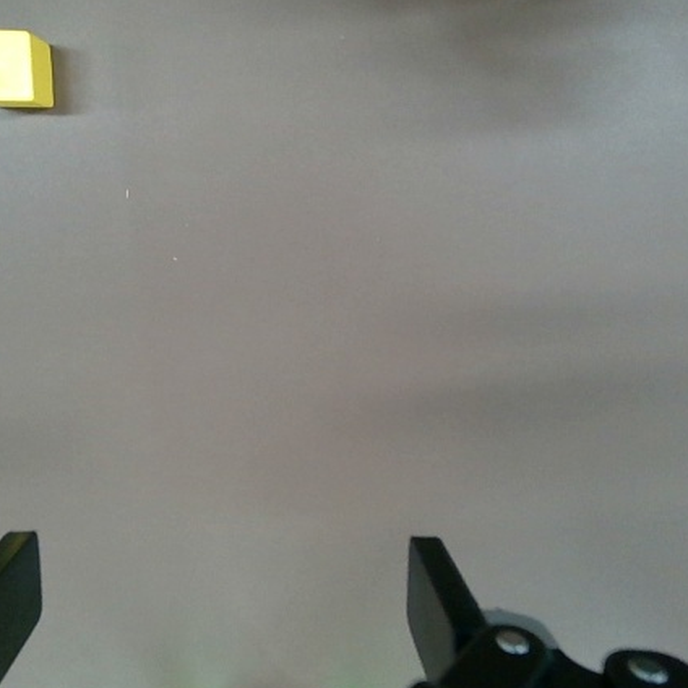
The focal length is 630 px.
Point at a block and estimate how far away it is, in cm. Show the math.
Pixel: (8, 68)
Edge pixels: (8, 30), (8, 107)
Size in the image = 107 - 30 = 77 px
True size ~ 5.4 cm
Distance from the camera = focal length * true size / size in the image = 630 * 5.4 / 77 = 44.2 cm
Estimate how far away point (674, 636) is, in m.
0.64
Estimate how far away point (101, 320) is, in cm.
55.6
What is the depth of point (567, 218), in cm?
53.9
